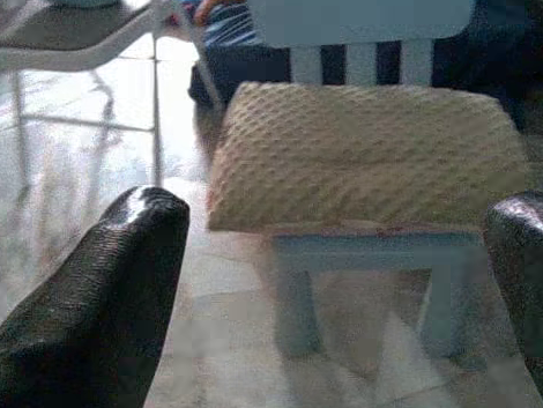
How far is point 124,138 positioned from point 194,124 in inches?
8.00

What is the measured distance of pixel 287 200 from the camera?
60.0 centimetres

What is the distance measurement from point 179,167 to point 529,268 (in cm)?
121.6

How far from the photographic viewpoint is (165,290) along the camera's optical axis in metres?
0.092

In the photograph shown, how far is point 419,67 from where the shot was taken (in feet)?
2.422

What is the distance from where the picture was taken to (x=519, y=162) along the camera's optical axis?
0.581m

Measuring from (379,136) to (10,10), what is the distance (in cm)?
94.0

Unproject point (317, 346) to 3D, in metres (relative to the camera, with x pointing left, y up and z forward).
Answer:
(-0.084, -0.258, 0.862)

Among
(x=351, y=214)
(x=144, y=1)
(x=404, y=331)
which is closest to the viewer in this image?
(x=351, y=214)

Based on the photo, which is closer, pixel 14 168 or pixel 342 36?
pixel 342 36

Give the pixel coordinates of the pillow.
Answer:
(365, 154)

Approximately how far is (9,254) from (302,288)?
29.30 inches

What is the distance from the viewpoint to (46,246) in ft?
3.696

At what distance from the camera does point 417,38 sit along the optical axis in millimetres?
714

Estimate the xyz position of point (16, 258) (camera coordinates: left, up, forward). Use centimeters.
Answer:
(57.3, -12.2, 111.3)

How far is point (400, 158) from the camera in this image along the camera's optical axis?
0.597 meters

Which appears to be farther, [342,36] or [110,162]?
[110,162]

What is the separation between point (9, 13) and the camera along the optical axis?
42.80 inches
